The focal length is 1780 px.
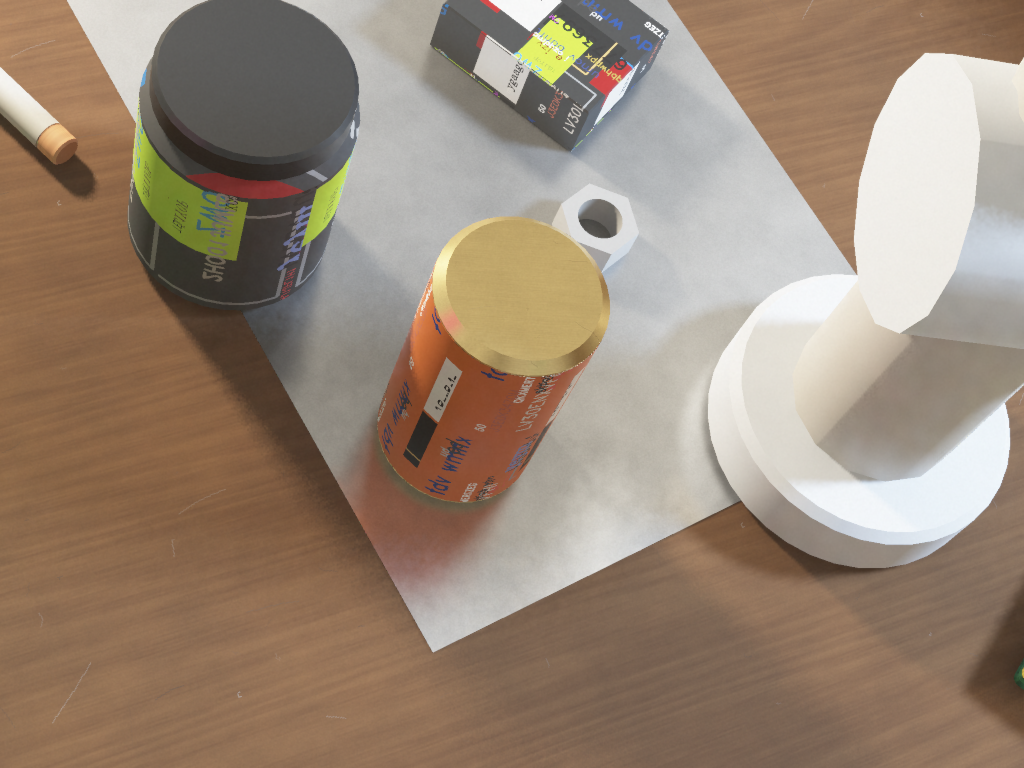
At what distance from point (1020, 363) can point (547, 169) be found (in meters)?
0.253

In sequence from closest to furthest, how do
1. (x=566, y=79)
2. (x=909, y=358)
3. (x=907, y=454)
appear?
(x=909, y=358) → (x=907, y=454) → (x=566, y=79)

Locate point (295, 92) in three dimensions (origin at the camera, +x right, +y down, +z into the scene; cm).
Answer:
(-8.1, -10.9, 66.5)

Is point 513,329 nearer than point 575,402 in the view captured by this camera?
Yes

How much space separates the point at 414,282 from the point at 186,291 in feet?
0.331

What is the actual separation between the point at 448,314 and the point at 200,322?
0.506ft

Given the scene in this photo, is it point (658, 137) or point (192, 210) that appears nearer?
point (192, 210)

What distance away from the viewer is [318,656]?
2.250ft

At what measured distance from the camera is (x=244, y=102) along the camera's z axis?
2.159ft

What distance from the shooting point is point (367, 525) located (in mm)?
715

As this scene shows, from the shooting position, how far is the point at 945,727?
0.736 meters

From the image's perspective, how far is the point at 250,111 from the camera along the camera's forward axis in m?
0.657

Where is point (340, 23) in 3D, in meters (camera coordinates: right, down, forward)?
(-0.080, -0.167, 0.826)

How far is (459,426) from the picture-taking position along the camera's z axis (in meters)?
0.667

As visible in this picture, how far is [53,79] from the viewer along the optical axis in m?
0.775

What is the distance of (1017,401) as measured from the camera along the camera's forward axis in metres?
0.821

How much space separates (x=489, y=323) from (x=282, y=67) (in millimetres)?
132
